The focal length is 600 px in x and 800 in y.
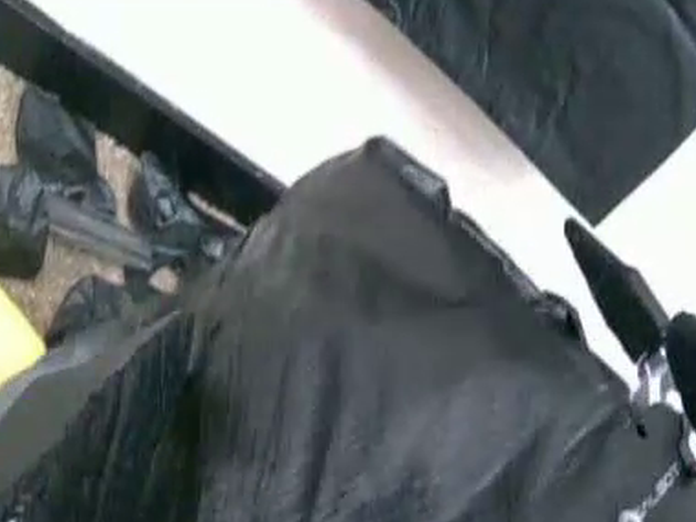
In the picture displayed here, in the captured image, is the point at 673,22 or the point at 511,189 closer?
the point at 673,22

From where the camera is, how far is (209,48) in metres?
0.440

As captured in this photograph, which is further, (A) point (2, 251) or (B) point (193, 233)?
(B) point (193, 233)

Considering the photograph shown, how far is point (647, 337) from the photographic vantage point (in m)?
0.266

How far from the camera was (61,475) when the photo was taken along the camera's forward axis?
0.274ft

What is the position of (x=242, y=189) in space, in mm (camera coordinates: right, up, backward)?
(-89, 45, -529)

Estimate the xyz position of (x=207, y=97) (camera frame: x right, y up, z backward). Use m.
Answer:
(-0.104, 0.091, -0.469)

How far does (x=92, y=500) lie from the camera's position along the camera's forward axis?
0.297ft

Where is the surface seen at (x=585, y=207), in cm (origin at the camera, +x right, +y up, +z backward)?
(18.9, 3.1, -46.7)

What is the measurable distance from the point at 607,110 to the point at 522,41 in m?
0.079

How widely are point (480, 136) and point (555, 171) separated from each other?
0.063m

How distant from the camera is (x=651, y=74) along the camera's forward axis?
0.406 metres

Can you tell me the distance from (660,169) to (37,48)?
0.481 m

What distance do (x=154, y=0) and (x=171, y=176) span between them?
4.78 inches

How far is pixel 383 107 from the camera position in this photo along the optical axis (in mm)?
466

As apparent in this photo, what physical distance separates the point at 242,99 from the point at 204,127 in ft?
0.135

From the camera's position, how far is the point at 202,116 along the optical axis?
18.90 inches

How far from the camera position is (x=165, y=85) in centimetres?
46.3

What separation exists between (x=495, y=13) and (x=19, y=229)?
316 millimetres

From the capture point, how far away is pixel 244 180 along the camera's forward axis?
0.523 m

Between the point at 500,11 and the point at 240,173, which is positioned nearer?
the point at 500,11
